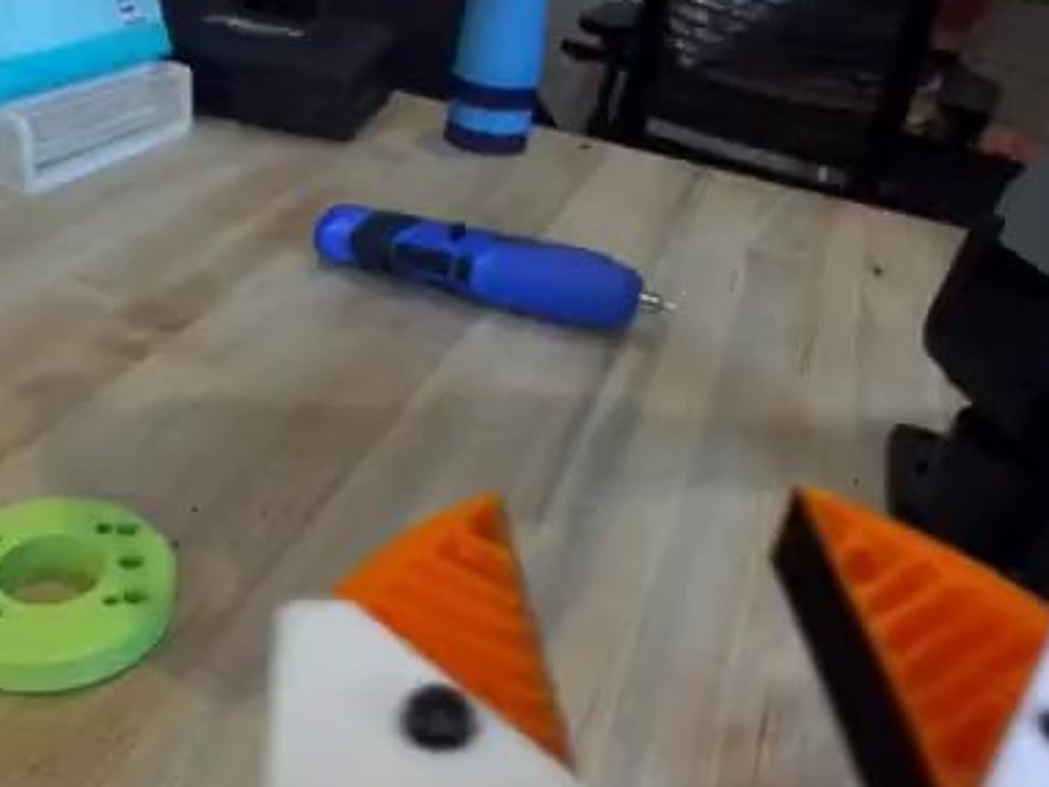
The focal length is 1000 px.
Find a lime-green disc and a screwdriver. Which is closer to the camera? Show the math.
Lime-green disc: pixel (50, 579), depth: about 39.3 cm
Screwdriver: pixel (560, 282), depth: about 60.1 cm
Compare the depths: 39.3 < 60.1
Closer: lime-green disc
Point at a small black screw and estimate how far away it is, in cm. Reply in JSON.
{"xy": [436, 708], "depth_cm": 11.3}
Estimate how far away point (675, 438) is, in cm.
53.6
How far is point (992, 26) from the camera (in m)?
1.812
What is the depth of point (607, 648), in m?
0.404
